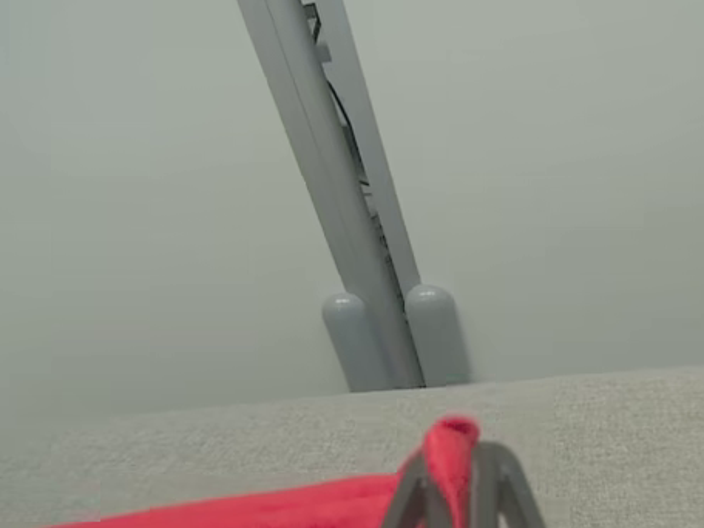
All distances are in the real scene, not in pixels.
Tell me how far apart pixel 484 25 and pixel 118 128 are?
11.31 inches

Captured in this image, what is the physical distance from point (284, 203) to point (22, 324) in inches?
12.14

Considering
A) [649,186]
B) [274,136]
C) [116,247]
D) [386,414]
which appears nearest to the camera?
[386,414]

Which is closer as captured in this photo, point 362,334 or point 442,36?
point 442,36

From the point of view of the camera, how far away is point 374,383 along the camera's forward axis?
671mm

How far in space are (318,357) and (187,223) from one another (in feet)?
0.52

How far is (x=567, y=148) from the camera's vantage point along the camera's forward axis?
0.54 meters

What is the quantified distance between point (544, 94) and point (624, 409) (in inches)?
12.19

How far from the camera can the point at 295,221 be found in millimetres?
625

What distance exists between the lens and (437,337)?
0.64 meters

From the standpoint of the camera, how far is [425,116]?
55.3 cm

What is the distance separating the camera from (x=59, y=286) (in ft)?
2.36

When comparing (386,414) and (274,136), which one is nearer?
(386,414)

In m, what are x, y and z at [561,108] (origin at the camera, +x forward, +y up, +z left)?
(0.523, 0.104, -0.141)

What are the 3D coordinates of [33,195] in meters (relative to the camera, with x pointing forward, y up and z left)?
(0.671, 0.052, 0.259)

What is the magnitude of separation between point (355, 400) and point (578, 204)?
0.30 metres

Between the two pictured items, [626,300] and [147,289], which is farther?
[147,289]

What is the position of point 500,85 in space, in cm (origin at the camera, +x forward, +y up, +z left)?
(52.7, 11.8, -10.0)

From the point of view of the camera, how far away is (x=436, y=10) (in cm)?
51.5

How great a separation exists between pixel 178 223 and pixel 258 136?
4.35 inches

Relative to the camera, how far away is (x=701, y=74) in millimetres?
488

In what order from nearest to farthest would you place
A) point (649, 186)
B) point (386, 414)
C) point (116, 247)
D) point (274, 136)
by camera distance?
point (386, 414) → point (649, 186) → point (274, 136) → point (116, 247)

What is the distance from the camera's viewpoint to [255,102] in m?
0.58
